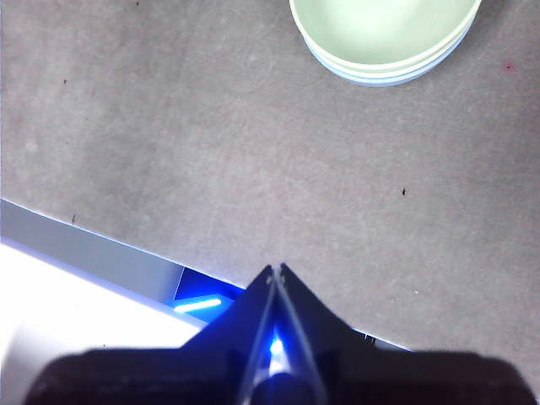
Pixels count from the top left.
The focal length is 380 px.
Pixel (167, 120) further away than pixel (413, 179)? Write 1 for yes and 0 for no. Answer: 1
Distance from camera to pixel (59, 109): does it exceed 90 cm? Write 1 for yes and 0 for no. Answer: 0
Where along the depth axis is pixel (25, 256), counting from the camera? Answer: Approximately 43.2 cm.
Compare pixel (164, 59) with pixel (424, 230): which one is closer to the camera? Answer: Pixel (424, 230).
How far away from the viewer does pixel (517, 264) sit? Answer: Approximately 30.9 cm.
